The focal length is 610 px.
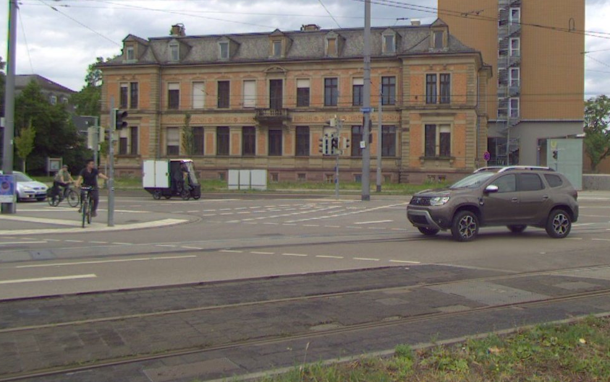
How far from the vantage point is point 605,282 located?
26.2 feet

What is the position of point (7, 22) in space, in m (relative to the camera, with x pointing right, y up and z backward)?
(-9.89, 5.42, -20.78)

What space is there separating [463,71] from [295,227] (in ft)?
125

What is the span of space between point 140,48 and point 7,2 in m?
40.3

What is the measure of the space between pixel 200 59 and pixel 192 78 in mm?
2049

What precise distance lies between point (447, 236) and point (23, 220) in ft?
36.6

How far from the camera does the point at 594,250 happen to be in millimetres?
10845

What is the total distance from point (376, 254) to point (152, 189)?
2335 cm

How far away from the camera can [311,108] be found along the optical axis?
54.3m

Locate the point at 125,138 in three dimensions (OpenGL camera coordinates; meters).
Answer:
(-17.14, 4.91, -59.42)

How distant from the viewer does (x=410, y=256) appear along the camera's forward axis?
983 cm

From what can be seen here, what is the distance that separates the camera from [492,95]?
7508 centimetres

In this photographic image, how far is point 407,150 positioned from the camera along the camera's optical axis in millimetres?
51061

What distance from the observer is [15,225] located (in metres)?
15.9

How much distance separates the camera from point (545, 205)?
566 inches

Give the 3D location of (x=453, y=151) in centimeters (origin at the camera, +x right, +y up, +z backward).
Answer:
(1237, 310, -4986)

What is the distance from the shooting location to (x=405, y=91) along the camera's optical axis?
167ft

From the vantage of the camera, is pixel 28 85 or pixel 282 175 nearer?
pixel 282 175

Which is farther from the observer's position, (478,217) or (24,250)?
(478,217)

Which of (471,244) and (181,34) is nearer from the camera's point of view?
(471,244)

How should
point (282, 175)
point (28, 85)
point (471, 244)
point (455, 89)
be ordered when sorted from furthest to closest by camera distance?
point (28, 85), point (282, 175), point (455, 89), point (471, 244)

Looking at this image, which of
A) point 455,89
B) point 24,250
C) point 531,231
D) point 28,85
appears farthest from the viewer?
point 28,85

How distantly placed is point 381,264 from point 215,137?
49908 millimetres
